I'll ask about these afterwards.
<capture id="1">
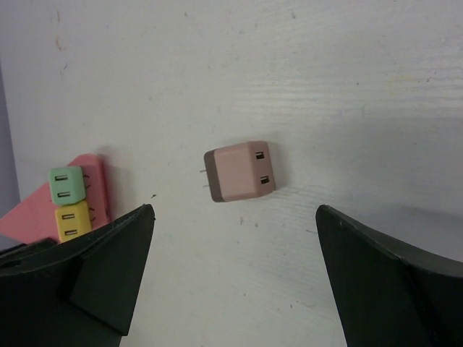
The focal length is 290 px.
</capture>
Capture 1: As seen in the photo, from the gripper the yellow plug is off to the left.
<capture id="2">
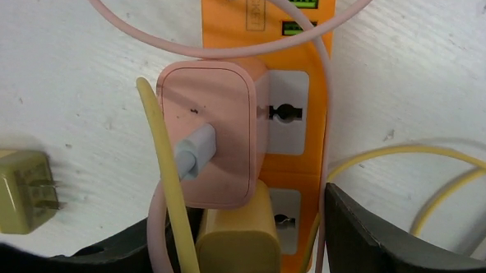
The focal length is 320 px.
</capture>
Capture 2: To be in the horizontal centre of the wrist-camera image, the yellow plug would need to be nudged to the right.
